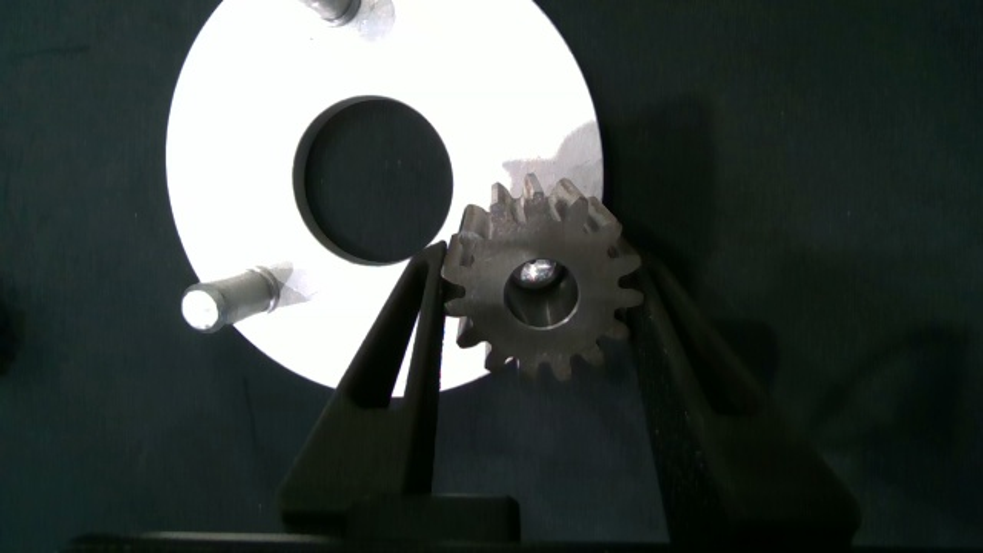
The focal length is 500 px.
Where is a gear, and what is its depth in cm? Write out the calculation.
Location: (541, 255)
Endpoints: (530, 371), (555, 186)
Size in the image = √((555 − 530)² + (371 − 186)²) = 187 px
Actual size ≈ 4.1 cm
Depth = focal length × actual size ÷ size in the image = 500 × 4.1 ÷ 187 = 11.0 cm
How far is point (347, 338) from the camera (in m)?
0.16
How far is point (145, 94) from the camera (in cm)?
15.9
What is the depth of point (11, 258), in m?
0.18
